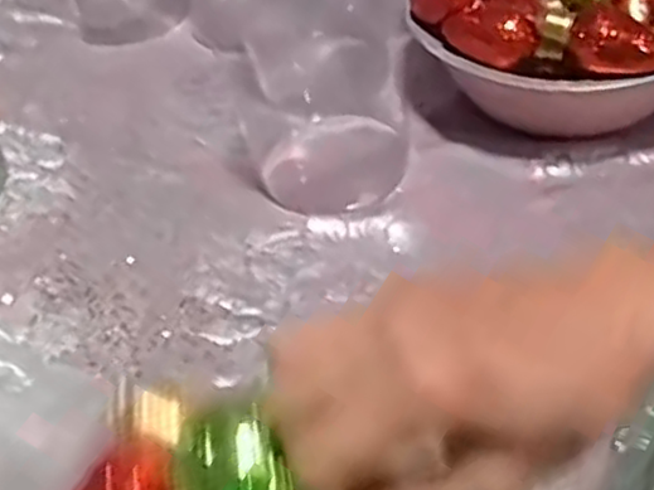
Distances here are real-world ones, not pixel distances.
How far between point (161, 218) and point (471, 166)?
26.1cm

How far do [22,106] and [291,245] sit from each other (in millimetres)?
345

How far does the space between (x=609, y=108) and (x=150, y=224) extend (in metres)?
0.394

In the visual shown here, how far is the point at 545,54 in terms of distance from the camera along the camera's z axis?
24.32 inches

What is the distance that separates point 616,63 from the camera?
0.594 m

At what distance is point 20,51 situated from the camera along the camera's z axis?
93.4 centimetres

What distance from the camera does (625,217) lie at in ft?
2.093

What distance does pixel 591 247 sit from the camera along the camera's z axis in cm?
62.8

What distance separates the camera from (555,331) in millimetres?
236

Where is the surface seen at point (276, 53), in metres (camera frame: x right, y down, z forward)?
(-0.045, -0.190, 0.833)

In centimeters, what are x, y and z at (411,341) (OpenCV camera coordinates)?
(2.4, 2.6, 22.8)

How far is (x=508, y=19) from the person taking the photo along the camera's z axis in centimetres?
61.6

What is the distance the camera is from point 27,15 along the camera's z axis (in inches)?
38.07

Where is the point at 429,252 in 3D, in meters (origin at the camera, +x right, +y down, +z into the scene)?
(0.082, 0.005, 0.652)

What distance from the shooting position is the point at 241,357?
0.627 meters

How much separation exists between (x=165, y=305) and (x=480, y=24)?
0.319 m

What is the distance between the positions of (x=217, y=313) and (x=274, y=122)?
208mm
